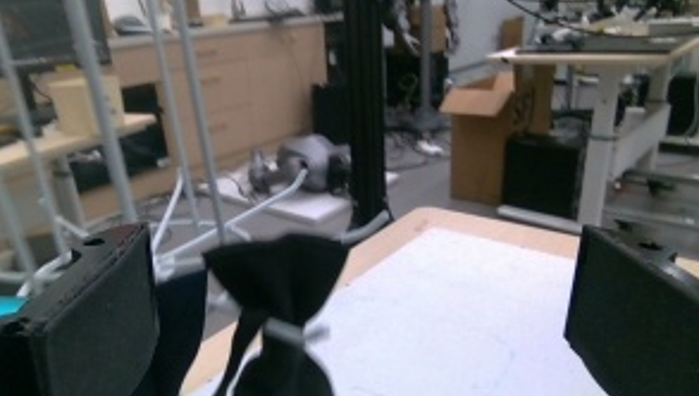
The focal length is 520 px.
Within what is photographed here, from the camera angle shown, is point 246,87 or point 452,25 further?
point 452,25

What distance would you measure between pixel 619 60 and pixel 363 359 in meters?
1.639

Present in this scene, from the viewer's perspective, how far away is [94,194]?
251.0 cm

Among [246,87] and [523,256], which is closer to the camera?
[523,256]

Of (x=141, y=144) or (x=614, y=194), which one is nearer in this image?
(x=614, y=194)

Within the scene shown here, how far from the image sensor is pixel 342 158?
261.4cm

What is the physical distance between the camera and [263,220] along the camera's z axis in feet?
7.771

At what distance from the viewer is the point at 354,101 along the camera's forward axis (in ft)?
5.100

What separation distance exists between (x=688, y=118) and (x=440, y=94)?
1500 mm

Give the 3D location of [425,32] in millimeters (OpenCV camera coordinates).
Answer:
(502, -1107, 3576)

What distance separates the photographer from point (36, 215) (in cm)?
174.6

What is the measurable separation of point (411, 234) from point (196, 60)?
2.420m

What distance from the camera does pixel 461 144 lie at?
239.5 cm

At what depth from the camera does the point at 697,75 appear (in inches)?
117.51

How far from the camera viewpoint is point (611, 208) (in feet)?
7.249

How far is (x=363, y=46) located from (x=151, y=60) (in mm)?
1581

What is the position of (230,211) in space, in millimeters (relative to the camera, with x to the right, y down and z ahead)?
(-582, 64, 2485)
